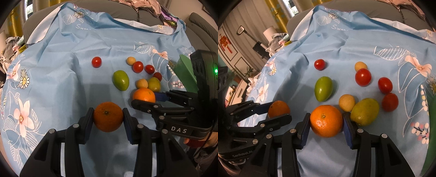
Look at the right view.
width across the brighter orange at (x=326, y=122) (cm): 4
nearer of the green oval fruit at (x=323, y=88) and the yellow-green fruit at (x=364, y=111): yellow-green fruit
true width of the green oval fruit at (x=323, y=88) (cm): 3
